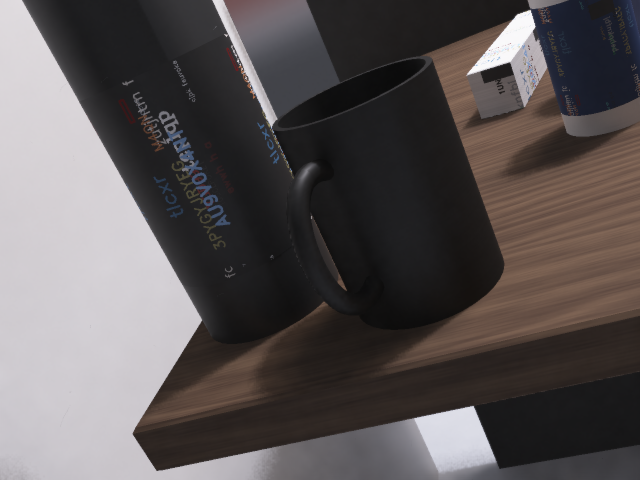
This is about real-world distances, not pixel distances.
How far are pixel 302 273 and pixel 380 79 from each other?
114 millimetres

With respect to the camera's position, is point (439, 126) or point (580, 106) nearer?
point (439, 126)

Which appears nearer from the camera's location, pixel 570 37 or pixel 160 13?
pixel 160 13

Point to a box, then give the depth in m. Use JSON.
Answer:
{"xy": [508, 69], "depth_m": 0.537}

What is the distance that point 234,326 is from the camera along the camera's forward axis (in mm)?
373

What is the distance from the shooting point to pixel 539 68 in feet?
1.983

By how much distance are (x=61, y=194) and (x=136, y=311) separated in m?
0.122

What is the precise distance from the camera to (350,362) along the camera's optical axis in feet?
1.026

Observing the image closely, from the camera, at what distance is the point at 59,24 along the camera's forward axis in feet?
1.034

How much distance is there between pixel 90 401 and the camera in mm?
510

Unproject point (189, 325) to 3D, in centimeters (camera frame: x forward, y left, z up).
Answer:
(66.6, 13.1, -8.6)

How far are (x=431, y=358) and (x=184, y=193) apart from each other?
0.492 ft

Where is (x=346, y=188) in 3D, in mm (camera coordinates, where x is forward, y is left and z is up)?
(292, -12, 23)

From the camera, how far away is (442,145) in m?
0.294

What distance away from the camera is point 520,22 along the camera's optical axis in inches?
25.95

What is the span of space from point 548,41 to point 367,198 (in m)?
0.213

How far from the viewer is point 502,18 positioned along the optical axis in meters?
0.931

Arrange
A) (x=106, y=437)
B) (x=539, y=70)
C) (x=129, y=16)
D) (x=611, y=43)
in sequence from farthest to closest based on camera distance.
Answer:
(x=539, y=70) > (x=106, y=437) > (x=611, y=43) > (x=129, y=16)
